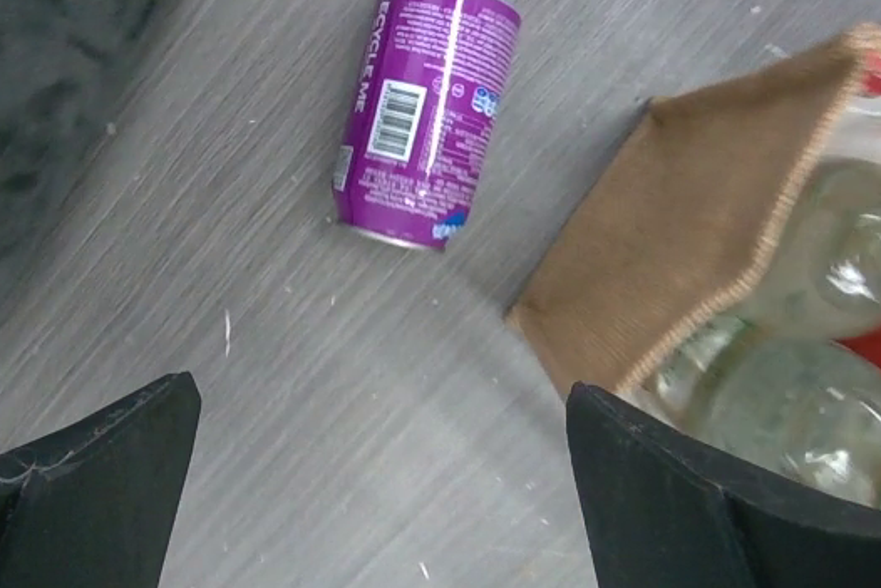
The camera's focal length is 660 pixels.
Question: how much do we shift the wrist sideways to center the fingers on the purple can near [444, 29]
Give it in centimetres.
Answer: right by 2.3 centimetres

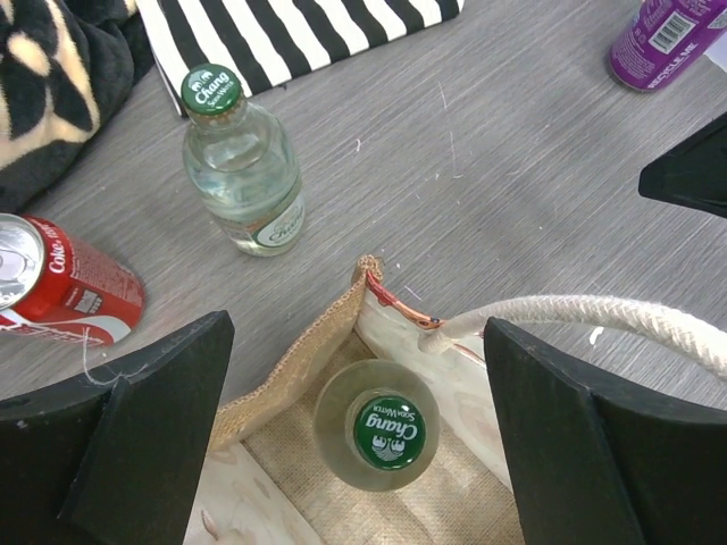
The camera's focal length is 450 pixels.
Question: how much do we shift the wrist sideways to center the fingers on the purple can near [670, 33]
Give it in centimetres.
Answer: right by 24.4 centimetres

